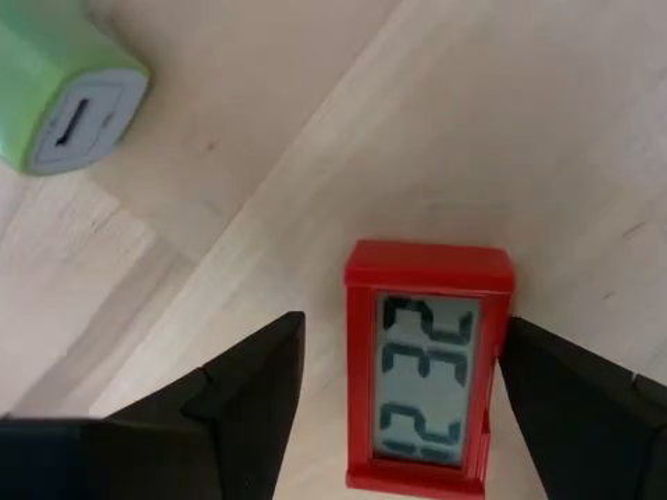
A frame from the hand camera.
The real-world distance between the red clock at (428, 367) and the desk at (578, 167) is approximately 5.4 cm.
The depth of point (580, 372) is 7.2 cm.
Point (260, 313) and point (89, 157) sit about 5.4 cm from each other.
